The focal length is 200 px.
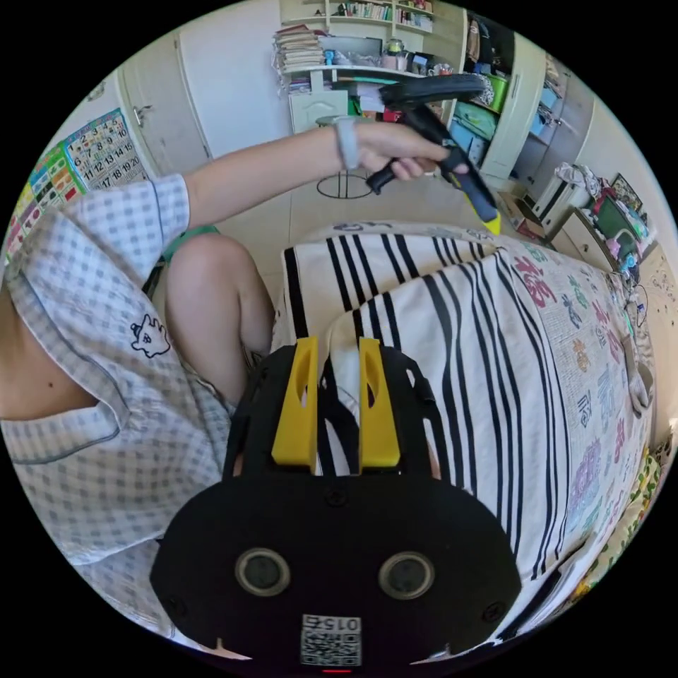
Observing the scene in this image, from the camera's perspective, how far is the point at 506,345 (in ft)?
0.71

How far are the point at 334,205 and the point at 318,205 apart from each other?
0.10 meters

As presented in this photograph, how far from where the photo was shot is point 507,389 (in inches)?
7.63

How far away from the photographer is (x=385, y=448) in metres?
0.06

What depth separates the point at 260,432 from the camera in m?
0.07

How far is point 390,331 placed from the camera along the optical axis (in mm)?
205

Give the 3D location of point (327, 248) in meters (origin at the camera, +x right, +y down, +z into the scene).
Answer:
(-0.016, -0.134, 0.263)

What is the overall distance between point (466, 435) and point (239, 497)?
0.23 meters

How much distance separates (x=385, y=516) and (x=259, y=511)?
0.03m

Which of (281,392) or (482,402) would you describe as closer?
(281,392)

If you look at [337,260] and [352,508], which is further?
[337,260]

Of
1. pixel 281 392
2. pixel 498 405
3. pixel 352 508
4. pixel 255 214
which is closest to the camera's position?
pixel 352 508

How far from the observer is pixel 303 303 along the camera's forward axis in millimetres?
245

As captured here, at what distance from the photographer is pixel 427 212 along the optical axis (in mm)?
1078

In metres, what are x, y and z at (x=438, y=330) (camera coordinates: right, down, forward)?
(0.114, -0.015, 0.208)

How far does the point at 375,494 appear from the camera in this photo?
44mm

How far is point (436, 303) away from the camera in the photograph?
0.703ft

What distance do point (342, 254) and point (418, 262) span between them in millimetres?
113

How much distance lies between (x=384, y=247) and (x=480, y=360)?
20.2 centimetres

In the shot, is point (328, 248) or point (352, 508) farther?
point (328, 248)

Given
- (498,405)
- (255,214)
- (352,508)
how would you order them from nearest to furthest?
1. (352,508)
2. (498,405)
3. (255,214)

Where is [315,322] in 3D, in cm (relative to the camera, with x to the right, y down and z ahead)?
(-2.8, -2.5, 23.5)

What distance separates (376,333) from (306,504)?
17.6 cm
